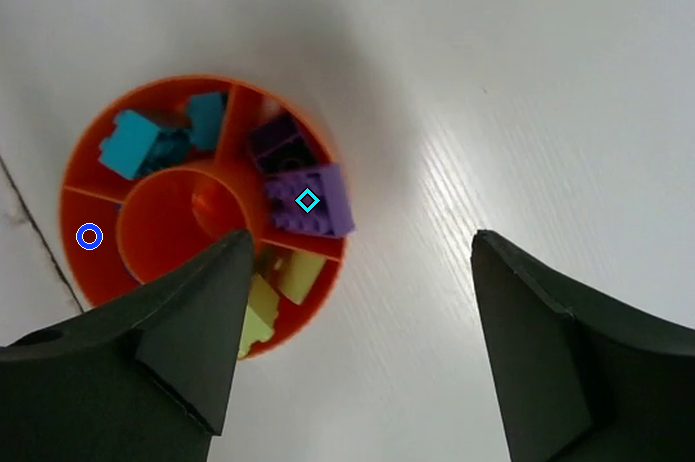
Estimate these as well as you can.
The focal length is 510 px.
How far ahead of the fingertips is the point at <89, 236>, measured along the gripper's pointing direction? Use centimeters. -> 6.9cm.
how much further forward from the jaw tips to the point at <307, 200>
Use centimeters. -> 6.2cm.
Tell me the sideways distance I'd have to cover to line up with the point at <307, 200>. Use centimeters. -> Left 2.6cm.
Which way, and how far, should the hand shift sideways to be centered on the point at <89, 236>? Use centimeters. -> Left 14.9cm.
